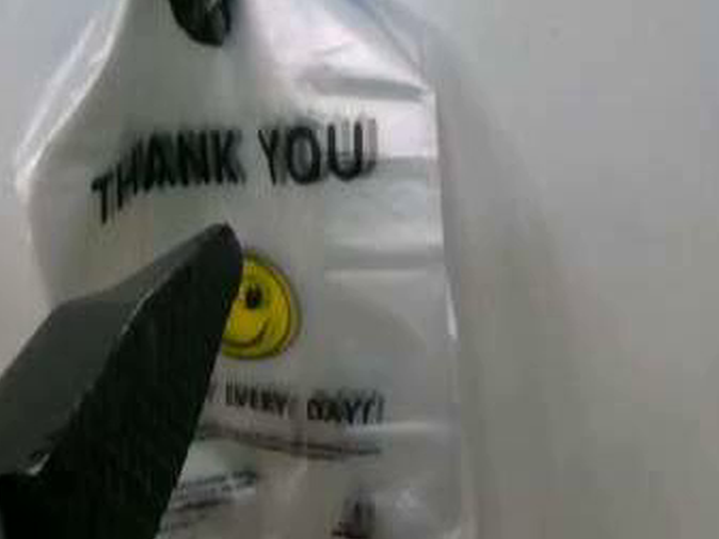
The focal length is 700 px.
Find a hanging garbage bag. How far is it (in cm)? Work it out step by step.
Position in the image: (282, 299)
Edge pixels: (20, 190), (436, 152)
Size in the image = √((436 − 20)² + (190 − 152)²) = 418 px
Actual size ≈ 26.7 cm
Depth = focal length × actual size ÷ size in the image = 700 × 26.7 ÷ 418 = 44.7 cm
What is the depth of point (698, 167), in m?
0.50
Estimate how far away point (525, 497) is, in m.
0.56
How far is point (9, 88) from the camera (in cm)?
52.4
